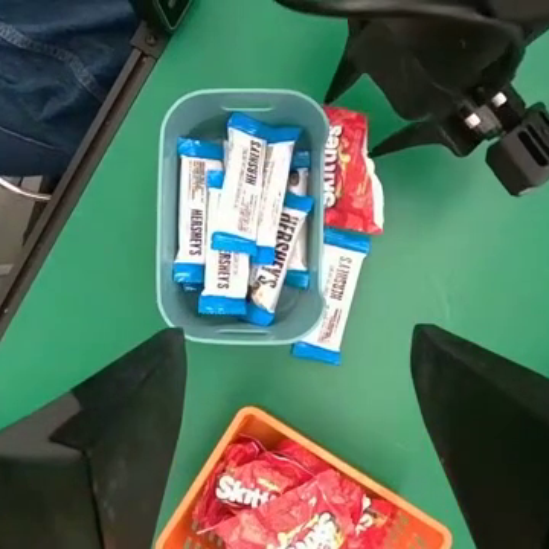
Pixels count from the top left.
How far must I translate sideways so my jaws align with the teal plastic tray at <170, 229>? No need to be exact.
left: 0.06 m
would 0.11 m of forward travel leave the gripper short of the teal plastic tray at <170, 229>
yep
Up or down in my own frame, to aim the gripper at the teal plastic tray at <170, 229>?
down
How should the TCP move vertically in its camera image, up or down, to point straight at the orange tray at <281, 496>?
down
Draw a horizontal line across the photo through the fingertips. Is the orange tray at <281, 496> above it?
nope
